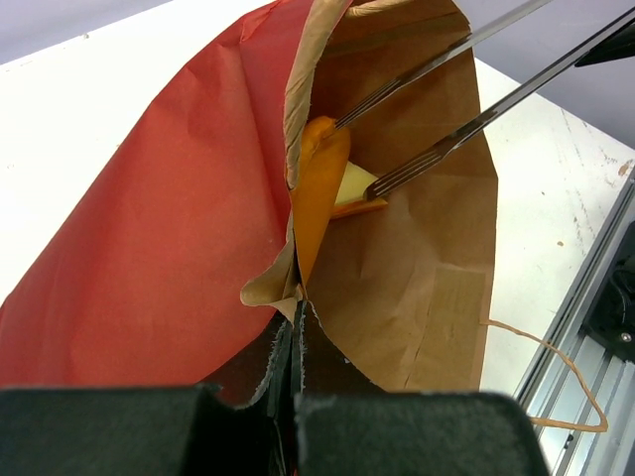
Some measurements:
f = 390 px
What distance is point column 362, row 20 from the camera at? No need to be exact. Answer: 22cm
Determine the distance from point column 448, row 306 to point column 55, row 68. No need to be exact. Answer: 56cm
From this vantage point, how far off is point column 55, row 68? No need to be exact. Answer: 50cm
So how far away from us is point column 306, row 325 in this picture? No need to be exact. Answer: 11cm
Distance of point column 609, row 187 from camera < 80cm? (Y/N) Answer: Y
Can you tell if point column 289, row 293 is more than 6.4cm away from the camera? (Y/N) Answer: Y
